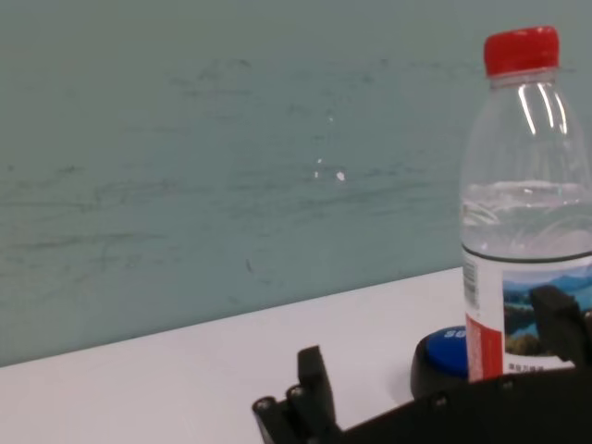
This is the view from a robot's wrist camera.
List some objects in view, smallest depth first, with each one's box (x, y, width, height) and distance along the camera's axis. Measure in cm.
1. clear plastic water bottle: [461, 27, 131, 353]; 24.9 cm
2. blue and black button: [411, 326, 57, 73]; 35.4 cm

